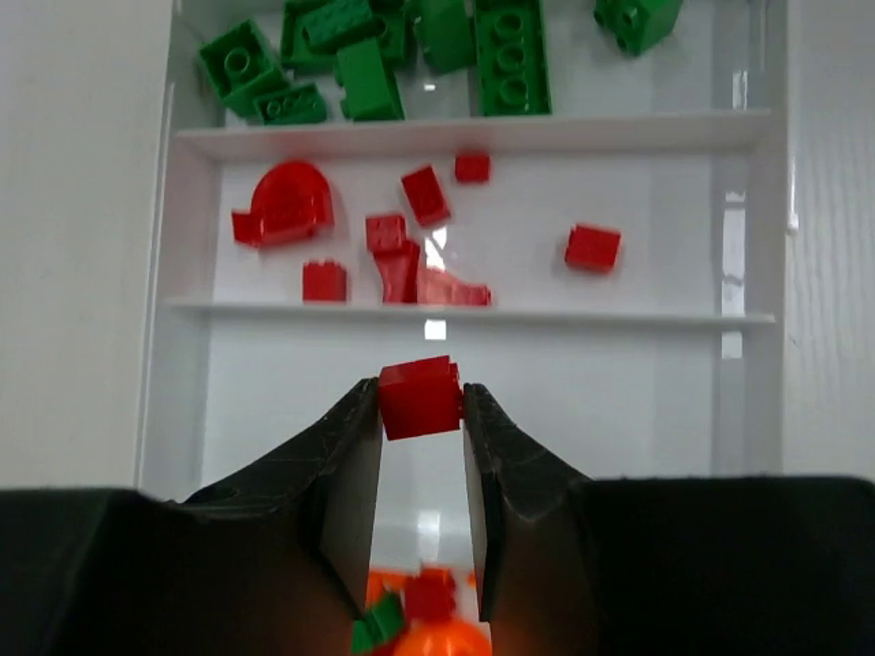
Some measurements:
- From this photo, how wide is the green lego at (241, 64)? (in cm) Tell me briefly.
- The width of the green lego at (241, 64) is 3.4 cm.
